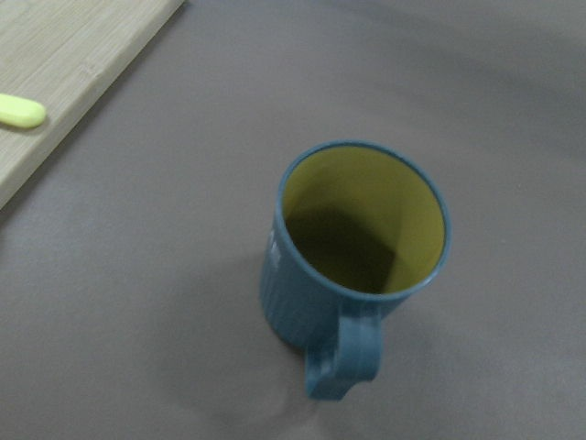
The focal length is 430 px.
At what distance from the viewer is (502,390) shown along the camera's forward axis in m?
0.261

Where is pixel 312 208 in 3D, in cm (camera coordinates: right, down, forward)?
(1.1, -0.8, 24.8)

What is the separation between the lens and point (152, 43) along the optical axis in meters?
0.356

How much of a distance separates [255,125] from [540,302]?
0.245 meters

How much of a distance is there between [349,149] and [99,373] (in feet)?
0.576

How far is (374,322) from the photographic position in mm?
181

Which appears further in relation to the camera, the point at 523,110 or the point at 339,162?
the point at 523,110

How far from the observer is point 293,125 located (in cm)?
33.9

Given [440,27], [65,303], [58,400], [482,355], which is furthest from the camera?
[440,27]

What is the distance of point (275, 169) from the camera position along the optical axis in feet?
1.031

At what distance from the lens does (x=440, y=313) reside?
280 mm

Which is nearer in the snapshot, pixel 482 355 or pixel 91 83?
pixel 482 355

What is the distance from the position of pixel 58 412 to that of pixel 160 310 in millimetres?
70

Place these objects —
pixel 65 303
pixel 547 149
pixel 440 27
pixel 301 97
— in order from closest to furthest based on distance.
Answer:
pixel 65 303 < pixel 301 97 < pixel 547 149 < pixel 440 27

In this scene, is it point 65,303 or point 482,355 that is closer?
point 65,303

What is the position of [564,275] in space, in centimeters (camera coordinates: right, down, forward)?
(20.0, 3.9, 31.3)

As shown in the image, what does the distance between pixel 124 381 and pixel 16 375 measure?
0.175 ft

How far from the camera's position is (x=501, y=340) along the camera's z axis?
0.910 ft

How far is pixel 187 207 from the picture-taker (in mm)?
285

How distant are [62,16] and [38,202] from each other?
0.163m

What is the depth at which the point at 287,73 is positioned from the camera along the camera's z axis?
368mm

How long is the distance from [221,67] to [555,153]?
0.994 feet

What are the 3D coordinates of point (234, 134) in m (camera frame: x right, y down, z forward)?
(-0.045, -0.067, 0.324)
